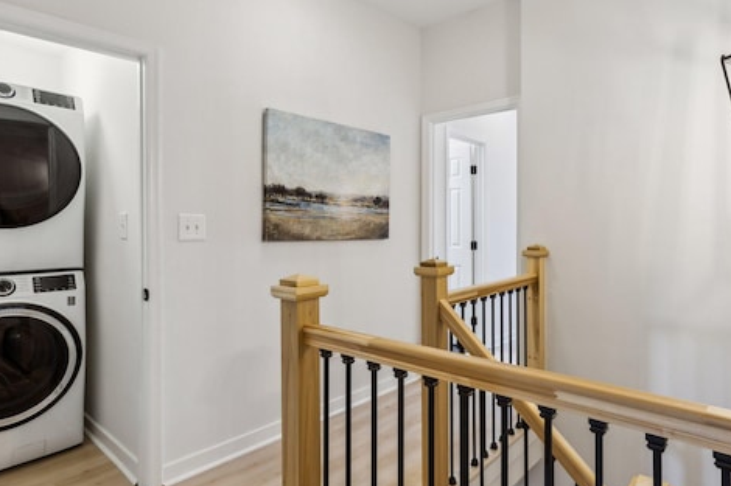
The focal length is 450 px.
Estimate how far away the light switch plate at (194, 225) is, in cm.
212.9
